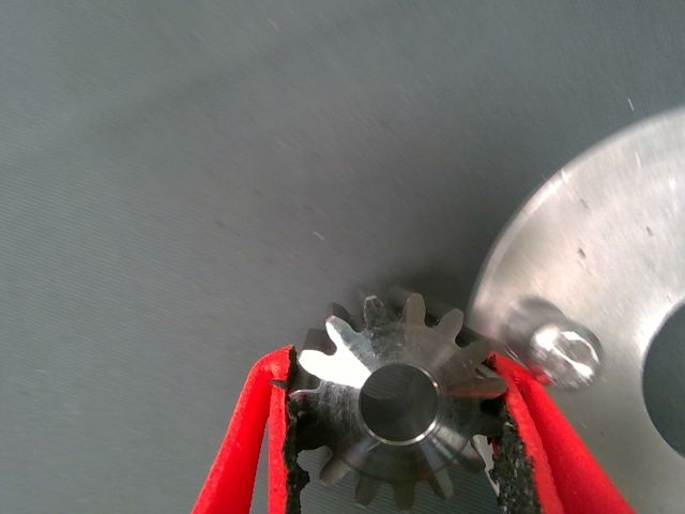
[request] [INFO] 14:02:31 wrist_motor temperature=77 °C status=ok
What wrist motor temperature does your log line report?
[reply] 77 °C
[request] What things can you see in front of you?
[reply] I can see a toothed metal gear between red gripper fingers, and a flat round metal plate with a hole and a shiny peg, on a dark grey surface.
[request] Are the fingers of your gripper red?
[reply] Yes, they are red.
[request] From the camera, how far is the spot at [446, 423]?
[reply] 7.7cm.
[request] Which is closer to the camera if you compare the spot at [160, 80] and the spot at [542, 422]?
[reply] The spot at [542, 422].
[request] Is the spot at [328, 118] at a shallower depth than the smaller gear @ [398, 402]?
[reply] No.
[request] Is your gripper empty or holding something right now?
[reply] Holding something
